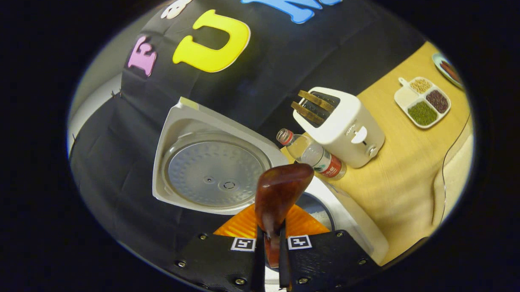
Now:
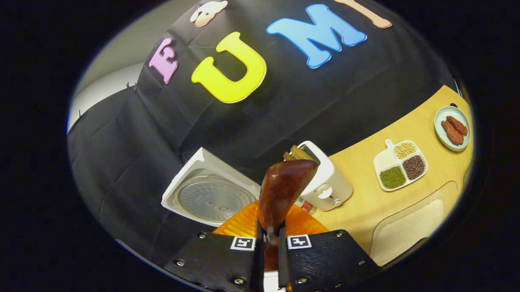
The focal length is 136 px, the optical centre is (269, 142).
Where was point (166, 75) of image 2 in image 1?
[147, 68]
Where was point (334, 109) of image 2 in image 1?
[333, 58]
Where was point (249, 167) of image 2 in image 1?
hidden
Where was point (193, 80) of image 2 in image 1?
[175, 60]
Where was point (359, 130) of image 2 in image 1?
[364, 78]
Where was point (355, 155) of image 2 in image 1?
[370, 101]
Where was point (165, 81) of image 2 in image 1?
[148, 74]
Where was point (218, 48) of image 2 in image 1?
[195, 26]
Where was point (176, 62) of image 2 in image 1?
[155, 52]
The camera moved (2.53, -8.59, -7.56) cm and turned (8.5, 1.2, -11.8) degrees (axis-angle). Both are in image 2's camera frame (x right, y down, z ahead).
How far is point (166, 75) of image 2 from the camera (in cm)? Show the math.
Match in image 1: (147, 68)
Lens distortion: too large to triangulate
Depth ≈ 54.6 cm
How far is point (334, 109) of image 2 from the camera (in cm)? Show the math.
Match in image 1: (333, 58)
Lens distortion: too large to triangulate
Depth ≈ 49.7 cm
